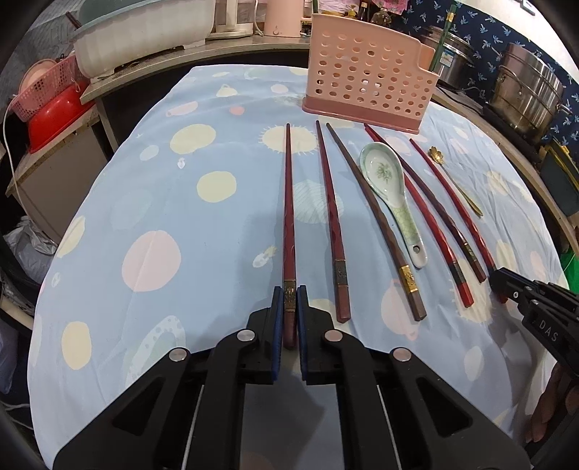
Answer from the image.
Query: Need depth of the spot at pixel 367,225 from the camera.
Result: Close to 167 millimeters.
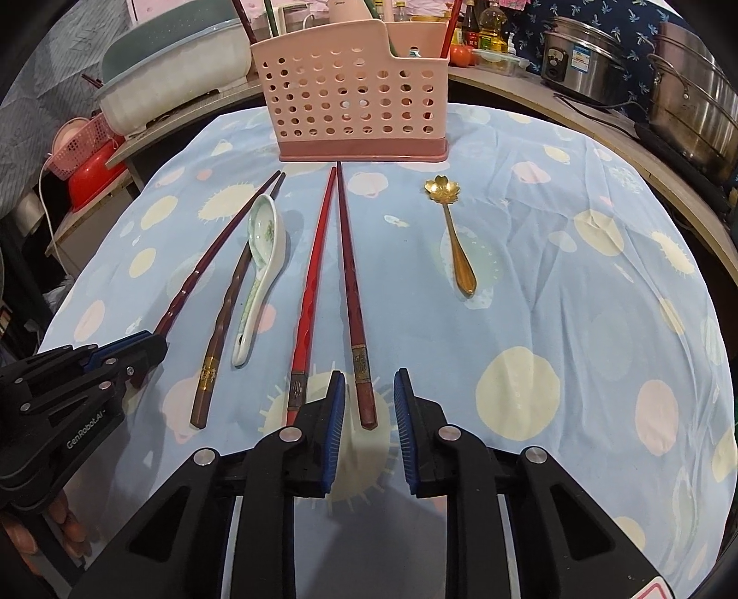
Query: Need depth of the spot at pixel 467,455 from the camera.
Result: Close to 64 millimeters.
